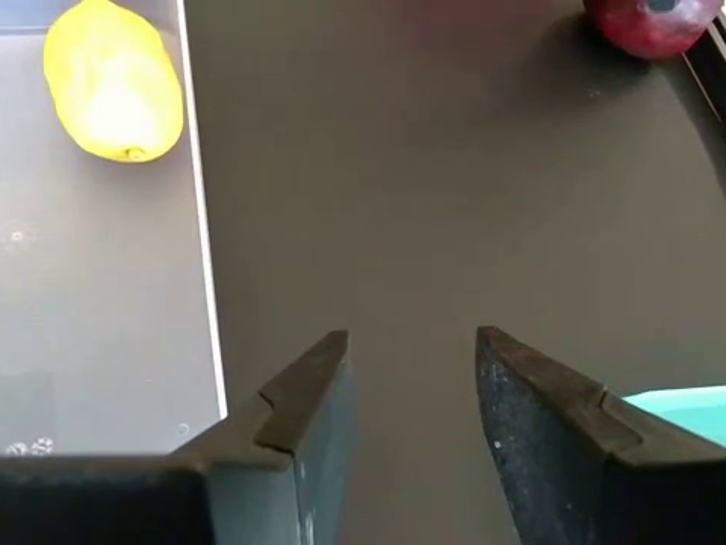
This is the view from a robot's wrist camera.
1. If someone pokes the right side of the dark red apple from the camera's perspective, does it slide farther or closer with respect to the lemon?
closer
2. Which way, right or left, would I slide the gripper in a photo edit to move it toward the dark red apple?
right
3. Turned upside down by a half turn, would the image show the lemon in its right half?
yes
